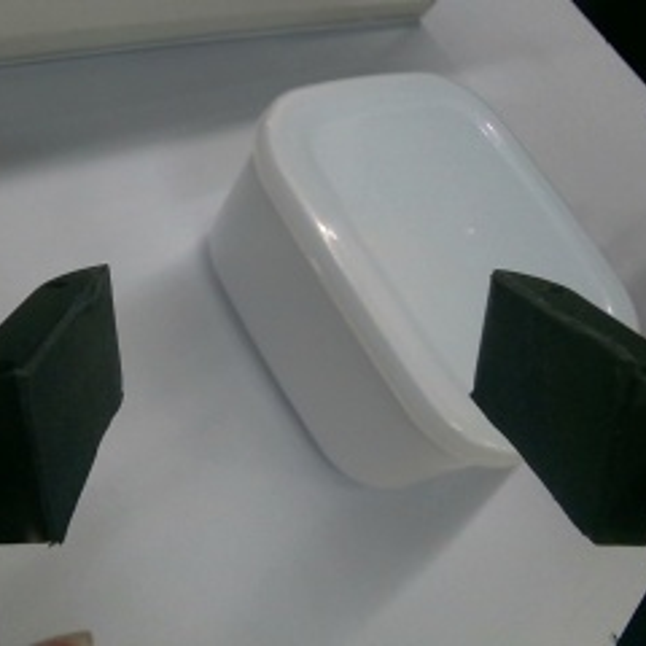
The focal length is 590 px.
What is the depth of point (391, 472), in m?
0.178
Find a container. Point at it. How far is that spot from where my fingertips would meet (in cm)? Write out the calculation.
Where the fingertips would meet: pixel (287, 298), depth ≈ 10.8 cm
Container: pixel (391, 270), depth ≈ 15.9 cm
Forward = object depth - fingertip depth = 15.9 - 10.8 = 5.1 cm
Right of the fingertips ≈ 3.1 cm
Down from the fingertips ≈ -1.0 cm
Distance = √(forward² + right² + down²) = √(5.1² + 3.1² + (-1.0)²) = 6.1 cm
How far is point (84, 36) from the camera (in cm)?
22.5
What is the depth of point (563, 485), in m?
0.085
